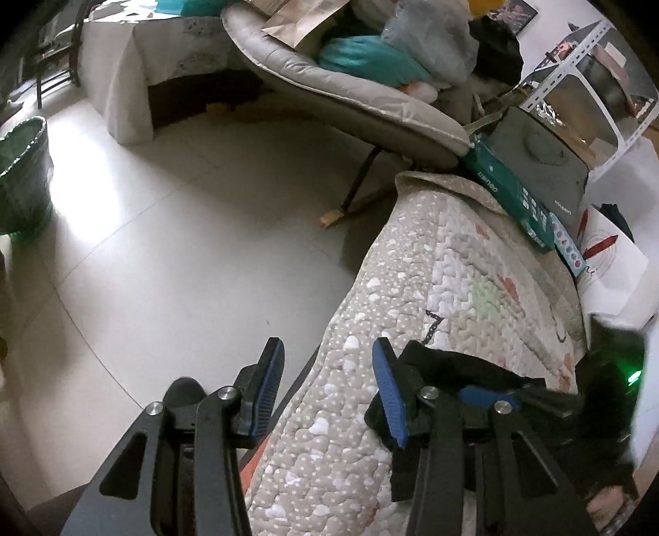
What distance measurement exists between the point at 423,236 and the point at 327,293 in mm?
338

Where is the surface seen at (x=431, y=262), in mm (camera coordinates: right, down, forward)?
(140, -20, 325)

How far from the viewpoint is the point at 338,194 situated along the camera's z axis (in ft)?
2.837

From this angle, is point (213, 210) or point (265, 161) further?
point (265, 161)

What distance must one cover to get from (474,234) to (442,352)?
28.0 cm

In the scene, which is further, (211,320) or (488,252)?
(211,320)

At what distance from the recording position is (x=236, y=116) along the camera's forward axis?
2.639 feet

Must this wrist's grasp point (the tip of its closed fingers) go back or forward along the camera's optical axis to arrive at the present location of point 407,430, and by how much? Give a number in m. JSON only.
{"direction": "back", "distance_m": 0.069}

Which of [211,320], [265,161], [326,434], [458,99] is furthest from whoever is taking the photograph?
[265,161]

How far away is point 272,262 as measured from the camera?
0.619 m

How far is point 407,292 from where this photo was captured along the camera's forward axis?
0.292 metres

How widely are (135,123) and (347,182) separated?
81.4 cm

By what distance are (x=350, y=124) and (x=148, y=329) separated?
1.908ft

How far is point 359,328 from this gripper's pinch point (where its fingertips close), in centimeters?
14.1

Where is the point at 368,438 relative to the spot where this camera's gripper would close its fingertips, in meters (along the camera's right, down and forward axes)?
(0.034, 0.103, 0.054)

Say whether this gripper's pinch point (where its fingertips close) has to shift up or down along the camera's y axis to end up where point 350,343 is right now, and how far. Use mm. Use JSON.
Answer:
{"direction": "down", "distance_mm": 32}

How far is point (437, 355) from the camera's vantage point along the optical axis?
0.729 ft

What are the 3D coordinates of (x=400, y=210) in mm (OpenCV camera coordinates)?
(136, -128, 458)

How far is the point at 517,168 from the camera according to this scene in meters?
0.570

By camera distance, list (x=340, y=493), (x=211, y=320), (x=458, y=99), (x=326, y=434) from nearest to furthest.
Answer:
1. (x=340, y=493)
2. (x=326, y=434)
3. (x=211, y=320)
4. (x=458, y=99)

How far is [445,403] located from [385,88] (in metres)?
0.519

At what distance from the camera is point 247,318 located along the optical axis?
0.525m

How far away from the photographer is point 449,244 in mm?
357

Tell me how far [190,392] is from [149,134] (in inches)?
31.82

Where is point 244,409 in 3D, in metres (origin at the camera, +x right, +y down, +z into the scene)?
(-0.027, 0.043, 0.071)

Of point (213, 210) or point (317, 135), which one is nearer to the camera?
point (213, 210)

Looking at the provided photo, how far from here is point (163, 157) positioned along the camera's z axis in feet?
1.998
